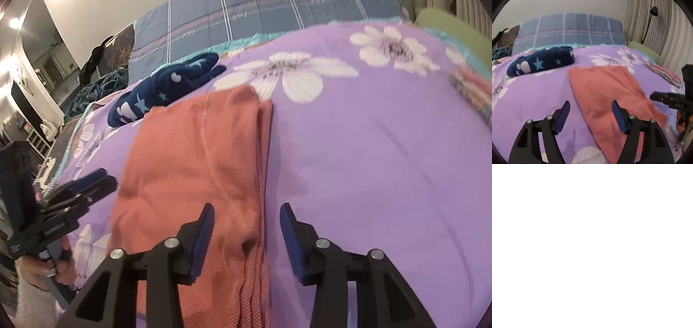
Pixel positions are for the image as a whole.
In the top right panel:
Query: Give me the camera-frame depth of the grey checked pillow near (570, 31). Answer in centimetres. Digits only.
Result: 68.7
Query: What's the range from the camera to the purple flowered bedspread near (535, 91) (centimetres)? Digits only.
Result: 17.5
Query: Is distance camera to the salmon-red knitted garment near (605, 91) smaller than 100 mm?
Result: no
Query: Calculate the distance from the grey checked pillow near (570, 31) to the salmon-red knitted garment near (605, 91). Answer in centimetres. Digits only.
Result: 80.6
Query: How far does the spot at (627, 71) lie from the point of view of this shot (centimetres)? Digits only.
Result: 26.6
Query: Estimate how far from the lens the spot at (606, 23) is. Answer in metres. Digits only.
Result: 0.854
